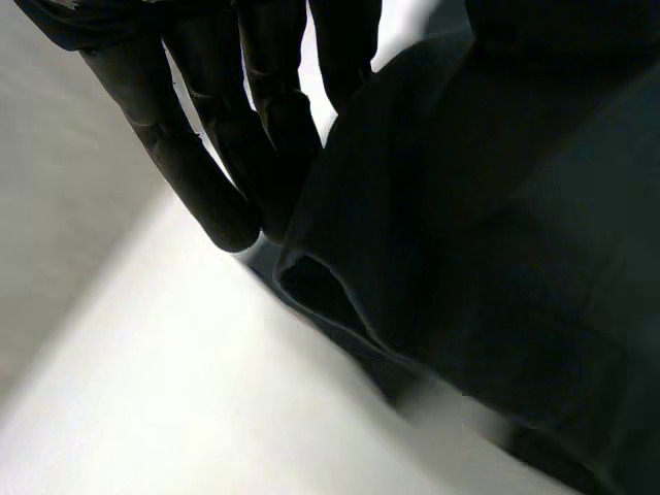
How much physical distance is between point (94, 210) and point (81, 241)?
5.0cm

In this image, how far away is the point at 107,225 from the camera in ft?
2.011

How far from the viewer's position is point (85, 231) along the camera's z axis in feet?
1.953

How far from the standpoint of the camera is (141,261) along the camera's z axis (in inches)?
21.54

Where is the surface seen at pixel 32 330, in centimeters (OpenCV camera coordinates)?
(-43.9, 11.7, 59.0)

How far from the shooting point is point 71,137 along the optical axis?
0.549 m

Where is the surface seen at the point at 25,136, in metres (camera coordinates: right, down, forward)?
(-0.393, -0.147, 0.516)

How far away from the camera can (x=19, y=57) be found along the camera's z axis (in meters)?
0.490

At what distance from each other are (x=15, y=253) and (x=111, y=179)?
6.26 inches

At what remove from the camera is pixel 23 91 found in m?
0.502

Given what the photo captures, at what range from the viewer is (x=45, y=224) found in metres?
0.560

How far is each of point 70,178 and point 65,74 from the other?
0.447 ft

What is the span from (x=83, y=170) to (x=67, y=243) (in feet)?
0.360

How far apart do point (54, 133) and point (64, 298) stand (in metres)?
0.241

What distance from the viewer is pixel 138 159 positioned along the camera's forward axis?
0.614 metres

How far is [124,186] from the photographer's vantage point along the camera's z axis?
613 millimetres

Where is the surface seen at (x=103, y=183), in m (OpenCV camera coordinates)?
(-0.335, -0.100, 0.592)

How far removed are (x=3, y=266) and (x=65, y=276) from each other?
74 millimetres
